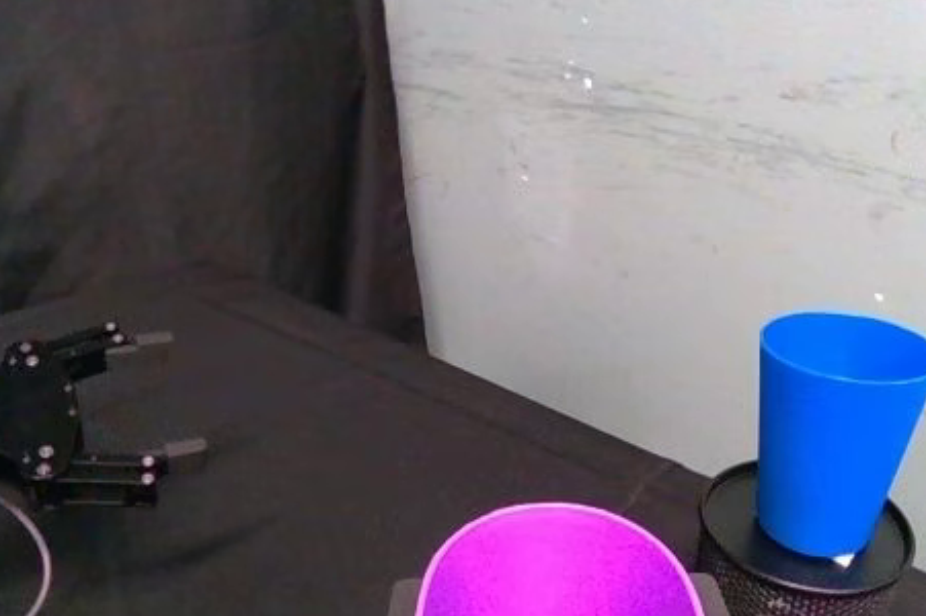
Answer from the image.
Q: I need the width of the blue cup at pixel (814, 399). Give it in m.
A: 0.052
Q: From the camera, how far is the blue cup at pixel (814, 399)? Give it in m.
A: 0.281
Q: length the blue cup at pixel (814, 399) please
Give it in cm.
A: 9.6
